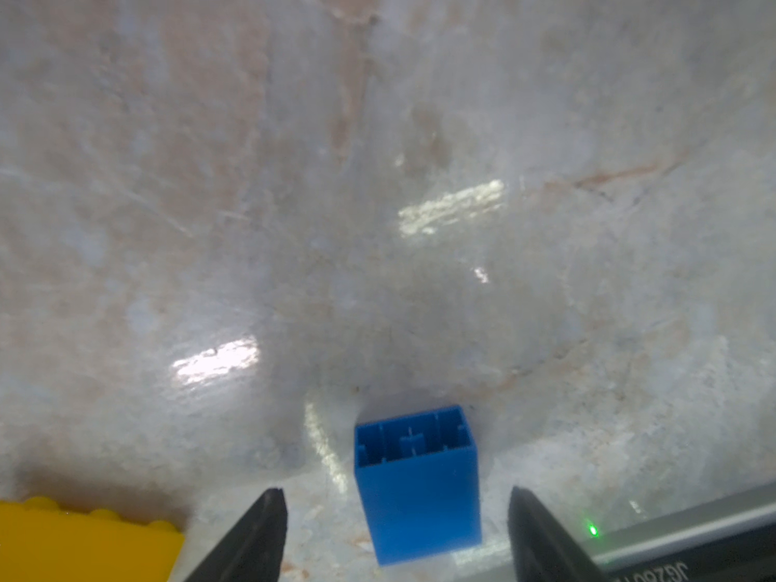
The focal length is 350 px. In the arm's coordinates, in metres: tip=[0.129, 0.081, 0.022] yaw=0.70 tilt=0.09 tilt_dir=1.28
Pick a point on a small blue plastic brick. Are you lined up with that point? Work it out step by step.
Small blue plastic brick: pixel (419, 495)
Where the gripper would land: (394, 508)
Error right in the picture ≈ 0.006 m
Error up in the picture ≈ 0.005 m
Picture right, in the arm's axes = (cos(yaw), sin(yaw)) = (cos(0.70), sin(0.70)) = (0.765, 0.644)
Picture up, in the arm's axes = (-sin(yaw), cos(yaw)) = (-0.644, 0.765)
Move = error right × picture right + error up × picture up = 0.006 × (0.765, 0.644) + 0.005 × (-0.644, 0.765) = (0.001, 0.008) m
Target = tip + move = (0.129, 0.081) + (0.001, 0.008) = (0.130, 0.089) m
Length of the move = √(0.001² + 0.008²) = 0.008 m
Lined up (within 0.02 m)? 0.008 < 0.02, so yes
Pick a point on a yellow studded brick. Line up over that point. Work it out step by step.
Yellow studded brick: pixel (48, 559)
Where the gripper would land: (394, 508)
Error right in the picture ≈ -0.087 m
Error up in the picture ≈ -0.006 m
Picture right, in the arm's axes = (cos(yaw), sin(yaw)) = (cos(0.70), sin(0.70)) = (0.765, 0.644)
Picture up, in the arm's axes = (-sin(yaw), cos(yaw)) = (-0.644, 0.765)
Move = error right × picture right + error up × picture up = -0.087 × (0.765, 0.644) + (-0.006) × (-0.644, 0.765) = (-0.063, -0.061) m
Target = tip + move = (0.129, 0.081) + (-0.063, -0.061) = (0.066, 0.020) m
Length of the move = √((-0.063)² + (-0.061)²) = 0.088 m
Lined up before the move (within 0.02 m)? 0.088 ≥ 0.02, so no
